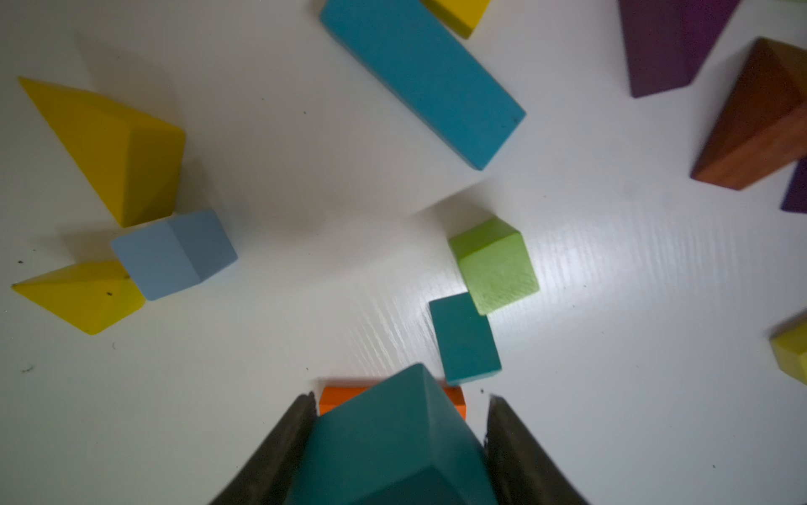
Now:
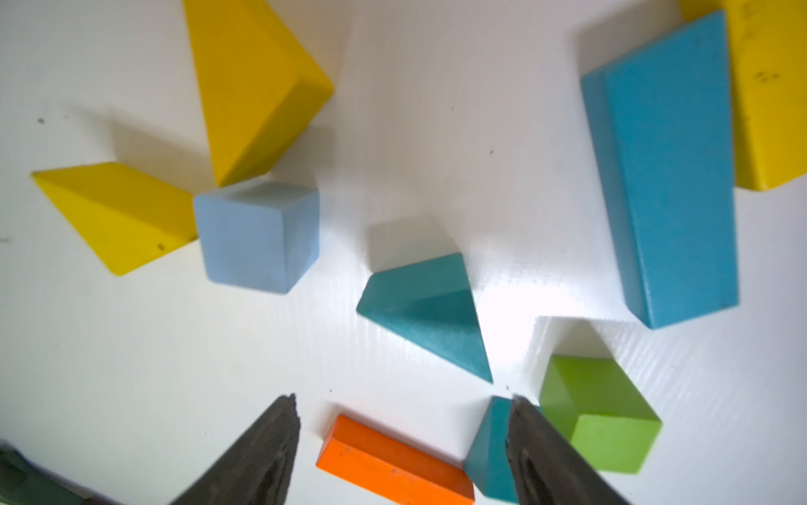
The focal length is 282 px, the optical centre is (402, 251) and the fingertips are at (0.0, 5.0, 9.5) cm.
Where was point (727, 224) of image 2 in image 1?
[471, 64]
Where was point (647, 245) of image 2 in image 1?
[428, 111]
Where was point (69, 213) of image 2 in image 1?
[46, 304]
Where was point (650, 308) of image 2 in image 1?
[465, 154]
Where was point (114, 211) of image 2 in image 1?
[70, 283]
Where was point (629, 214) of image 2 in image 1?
[404, 96]
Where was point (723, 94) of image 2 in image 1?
out of view
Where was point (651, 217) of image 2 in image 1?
[419, 91]
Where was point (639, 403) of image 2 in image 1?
[506, 229]
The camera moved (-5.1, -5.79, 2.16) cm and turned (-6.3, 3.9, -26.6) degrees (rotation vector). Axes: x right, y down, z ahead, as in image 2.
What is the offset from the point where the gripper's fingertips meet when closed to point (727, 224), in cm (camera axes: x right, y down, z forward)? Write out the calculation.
Match in image 1: (471, 64)
Lens distortion: small
With the camera's turn undone = (471, 64) rotated by (6.3, -3.9, 26.6) degrees = (543, 73)
Shift in x = 543 - 727 = -184 px
Pixels from centre = 543 - 402 = 141 px
Depth = (focal length · move right - pixels from centre · move ahead) / shift = (282 · (-5.1) - 141 · 2.16) / (-184) = (-1438.2 - 304.56) / (-184) = -1742.76 / (-184) = 9.5 cm
Right of the camera = (x - centre x) · depth / focal length = (727 - 402) · 9.5 / 282 = 10.9 cm
Down from the camera = (y - centre y) · depth / focal length = (224 - 251) · 9.5 / 282 = -0.9 cm
Offset = (right, down, depth) - fingertips = (10.9, -0.9, 9.5) - (0.0, 5.0, 9.5) = (10.9, -5.9, 0.0) cm
Would closing now pinch that exact spot? no
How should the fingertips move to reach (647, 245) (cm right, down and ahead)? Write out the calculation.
Match in image 1: (428, 111)
Lens distortion: small
With the camera's turn undone = (428, 111) rotated by (6.3, -3.9, 26.6) degrees = (480, 97)
Shift in x = 480 - 647 = -167 px
Pixels from centre = 480 - 402 = 78 px
Depth = (focal length · move right - pixels from centre · move ahead) / shift = (282 · (-5.1) - 78 · 2.16) / (-167) = (-1438.2 - 168.48) / (-167) = -1606.68 / (-167) = 9.6 cm
Right of the camera = (x - centre x) · depth / focal length = (647 - 402) · 9.6 / 282 = 8.3 cm
Down from the camera = (y - centre y) · depth / focal length = (245 - 251) · 9.6 / 282 = -0.2 cm
Offset = (right, down, depth) - fingertips = (8.3, -0.2, 9.6) - (0.0, 5.0, 9.5) = (8.3, -5.2, 0.1) cm
Would closing now pinch that exact spot? no
